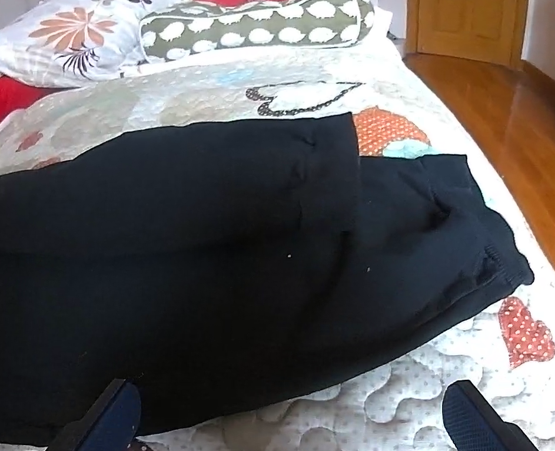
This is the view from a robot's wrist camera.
Point (271, 272) sits deeper in the scene than point (468, 405), by 9.8 cm.
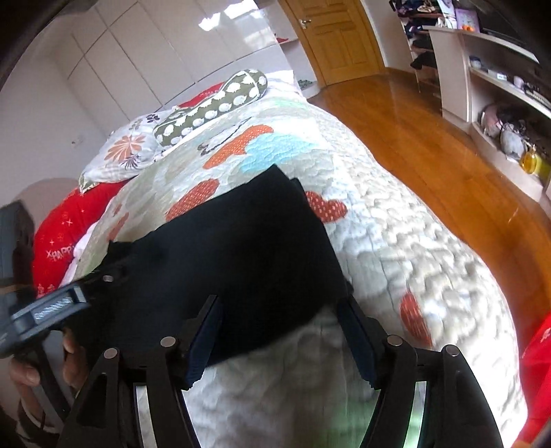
Point (225, 363) sits deeper in the scene than point (267, 392), by 2.0 cm.
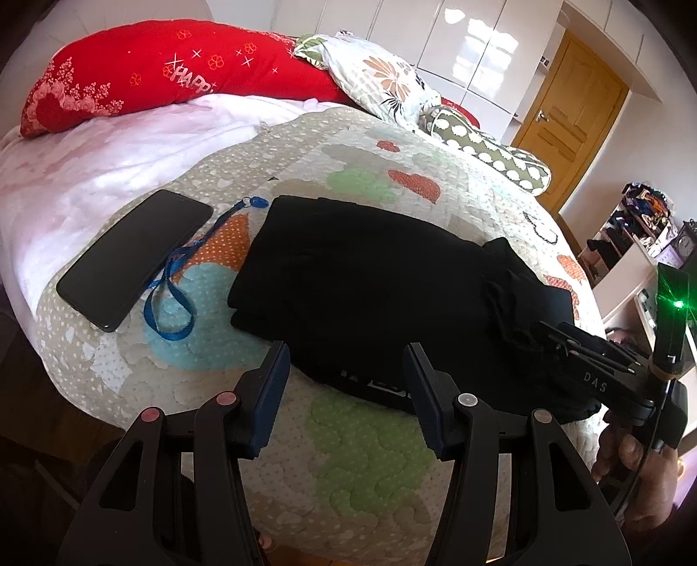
Point (354, 82) sits deeper in the scene than point (313, 251), by 36.0 cm.
